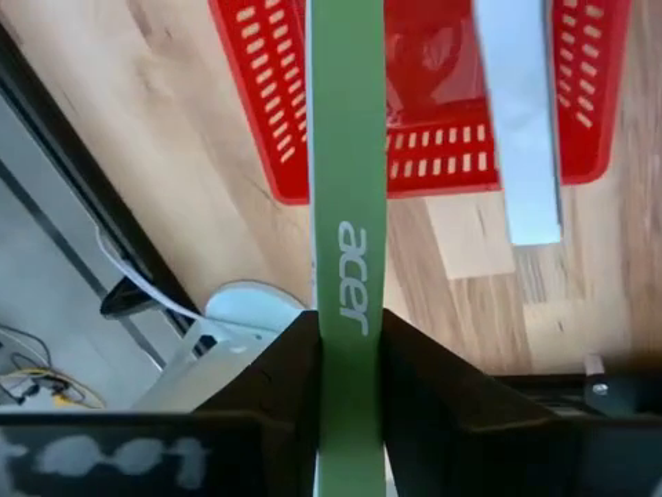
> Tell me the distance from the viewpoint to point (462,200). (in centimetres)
27.7cm
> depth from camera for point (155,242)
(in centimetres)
36.6cm
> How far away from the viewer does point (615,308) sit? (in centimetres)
29.8cm
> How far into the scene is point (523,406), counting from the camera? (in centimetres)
6.3cm
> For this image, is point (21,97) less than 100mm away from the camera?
No
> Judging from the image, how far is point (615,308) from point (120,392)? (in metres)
2.665m
